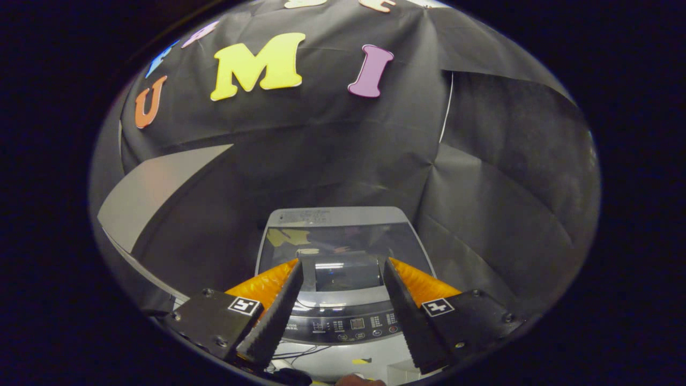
How far away does the grey top-loading washing machine @ 343,217 sit from the point where this was shot? Measure in centimeters. Answer in JSON.
Answer:
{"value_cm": 42.2}
depth of the black cloth wall @ 482,187
Measure in centimeters. Answer in JSON.
Answer:
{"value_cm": 48.9}
Which of the two, the surface at 418,280 or the surface at 463,160, is further from the camera? Answer in JSON.
Answer:
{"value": "surface at 463,160"}
Work out whether the surface at 411,301 or the surface at 343,123 is the more distant one. Answer in JSON.
Answer:
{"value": "surface at 343,123"}
What's the straight distance from the black cloth wall @ 482,187 over to the surface at 376,80? Measure in centimeters. Answer in JSON.
Answer:
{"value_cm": 60.5}
